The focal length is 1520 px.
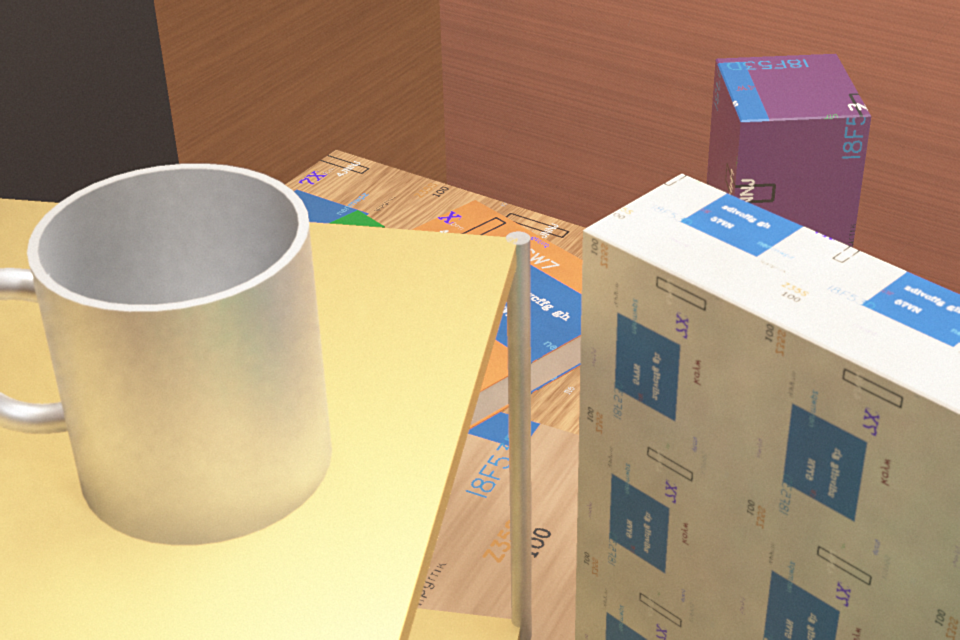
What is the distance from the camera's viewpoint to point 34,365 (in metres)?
0.56

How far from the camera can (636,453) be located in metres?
0.56

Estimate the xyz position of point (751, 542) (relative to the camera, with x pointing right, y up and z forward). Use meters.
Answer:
(0.095, -0.078, 0.532)

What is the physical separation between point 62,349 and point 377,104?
2.54 meters

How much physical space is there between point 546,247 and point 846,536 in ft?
1.73

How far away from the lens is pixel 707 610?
567 millimetres

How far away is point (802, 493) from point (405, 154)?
232.3 cm

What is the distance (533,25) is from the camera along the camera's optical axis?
121.3 centimetres

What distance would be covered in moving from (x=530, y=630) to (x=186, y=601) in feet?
1.05

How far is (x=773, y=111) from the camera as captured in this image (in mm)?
777

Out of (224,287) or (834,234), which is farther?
(834,234)

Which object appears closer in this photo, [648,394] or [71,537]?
[71,537]

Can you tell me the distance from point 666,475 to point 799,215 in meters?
0.30

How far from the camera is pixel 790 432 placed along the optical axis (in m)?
0.49

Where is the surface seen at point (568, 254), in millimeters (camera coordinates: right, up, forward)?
(58, 43, 997)

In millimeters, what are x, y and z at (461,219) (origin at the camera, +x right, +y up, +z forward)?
(-13, 69, 1036)

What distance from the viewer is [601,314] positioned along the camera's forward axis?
538 mm

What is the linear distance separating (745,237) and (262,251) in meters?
0.16

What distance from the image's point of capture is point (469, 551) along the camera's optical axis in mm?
806

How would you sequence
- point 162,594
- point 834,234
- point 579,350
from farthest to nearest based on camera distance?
point 579,350 > point 834,234 > point 162,594

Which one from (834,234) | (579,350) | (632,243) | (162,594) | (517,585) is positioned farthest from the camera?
(579,350)

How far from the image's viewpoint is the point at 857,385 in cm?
46.4
